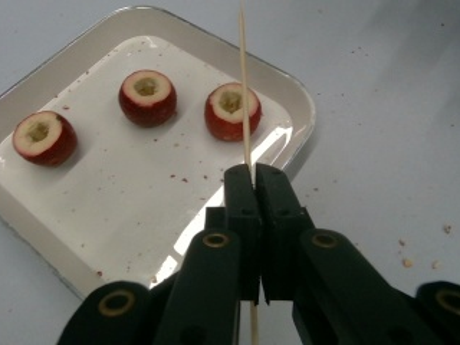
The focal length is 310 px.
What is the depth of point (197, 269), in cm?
6.1
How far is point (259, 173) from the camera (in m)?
0.095
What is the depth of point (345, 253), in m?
0.064
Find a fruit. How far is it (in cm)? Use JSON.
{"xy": [45, 140], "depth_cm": 15.6}
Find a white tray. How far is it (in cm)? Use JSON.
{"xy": [104, 212], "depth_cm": 15.8}
